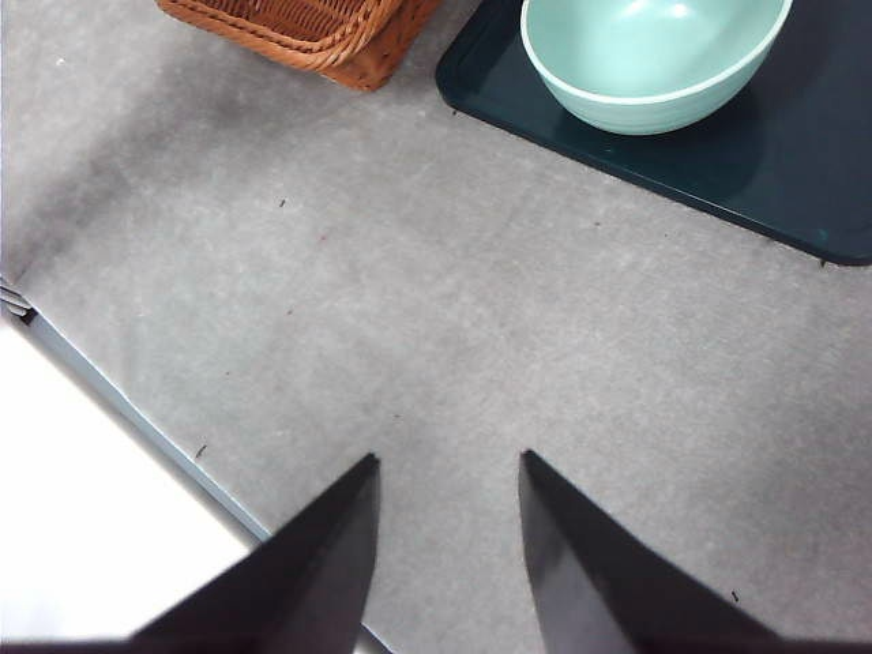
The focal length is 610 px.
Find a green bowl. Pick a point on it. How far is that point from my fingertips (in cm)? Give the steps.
Where the fingertips would meet: pixel (451, 472), depth: about 12.3 cm
Green bowl: pixel (647, 61), depth: about 33.9 cm
Forward = object depth - fingertip depth = 33.9 - 12.3 = 21.6 cm
Right of the fingertips: about 10.9 cm
Down from the fingertips: about -17.4 cm
Total distance = sqrt(forward^2 + right^2 + down^2) = sqrt(21.6^2 + 10.9^2 + (-17.4)^2) = 29.8 cm
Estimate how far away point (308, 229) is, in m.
0.38
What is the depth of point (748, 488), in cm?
25.7
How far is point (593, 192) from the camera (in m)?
0.33
